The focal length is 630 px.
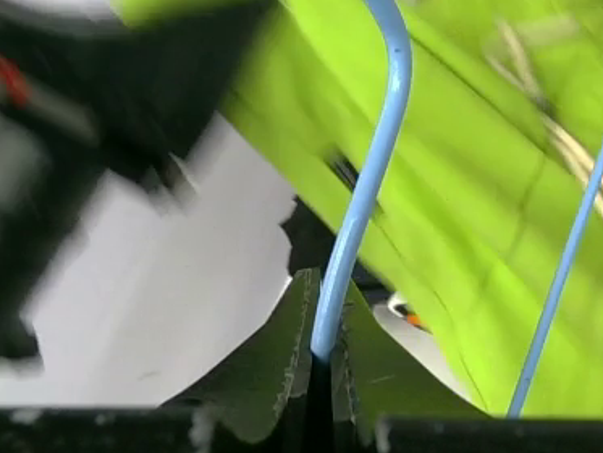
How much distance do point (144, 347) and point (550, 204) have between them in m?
0.73

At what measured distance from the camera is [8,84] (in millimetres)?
219

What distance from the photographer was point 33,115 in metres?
0.23

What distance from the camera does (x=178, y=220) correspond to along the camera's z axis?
3.078 ft

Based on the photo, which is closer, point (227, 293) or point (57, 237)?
point (57, 237)

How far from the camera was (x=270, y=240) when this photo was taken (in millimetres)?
1048

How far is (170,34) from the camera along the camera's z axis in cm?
25.3

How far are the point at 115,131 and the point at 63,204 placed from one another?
3.5cm

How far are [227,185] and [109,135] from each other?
2.437 feet

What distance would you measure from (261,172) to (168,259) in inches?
8.49

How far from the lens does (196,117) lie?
269mm

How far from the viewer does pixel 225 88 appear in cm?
27.2

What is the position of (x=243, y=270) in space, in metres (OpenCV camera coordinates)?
(-0.096, 0.072, 1.014)

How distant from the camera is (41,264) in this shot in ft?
0.83

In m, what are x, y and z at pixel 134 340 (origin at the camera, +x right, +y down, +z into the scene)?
(-0.238, 0.162, 0.892)

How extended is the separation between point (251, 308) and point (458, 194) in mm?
776

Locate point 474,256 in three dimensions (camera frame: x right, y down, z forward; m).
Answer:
(0.077, 0.013, 0.280)

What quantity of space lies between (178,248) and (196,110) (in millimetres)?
688

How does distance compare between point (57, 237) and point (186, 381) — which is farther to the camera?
point (186, 381)

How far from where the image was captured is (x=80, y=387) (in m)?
0.84
